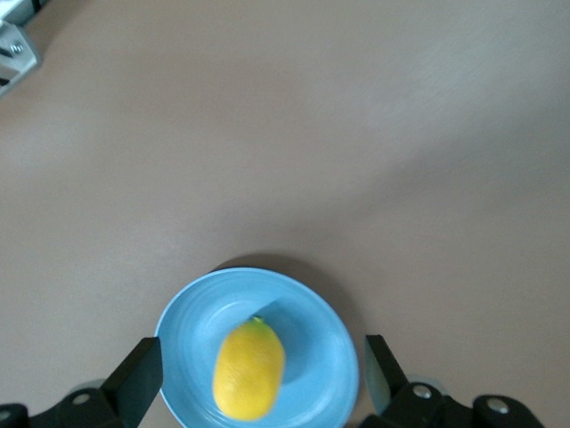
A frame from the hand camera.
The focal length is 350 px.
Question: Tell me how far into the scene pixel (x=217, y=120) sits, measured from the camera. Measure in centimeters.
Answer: 31.6 cm.

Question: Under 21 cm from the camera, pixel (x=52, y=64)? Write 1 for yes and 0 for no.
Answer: 0

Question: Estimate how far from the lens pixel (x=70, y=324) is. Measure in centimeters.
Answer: 37.5 cm.

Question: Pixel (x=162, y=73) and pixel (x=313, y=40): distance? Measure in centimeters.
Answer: 14.1 cm.

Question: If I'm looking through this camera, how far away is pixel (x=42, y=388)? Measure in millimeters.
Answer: 394 mm.

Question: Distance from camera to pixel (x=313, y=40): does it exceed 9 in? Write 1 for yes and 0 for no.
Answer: 1

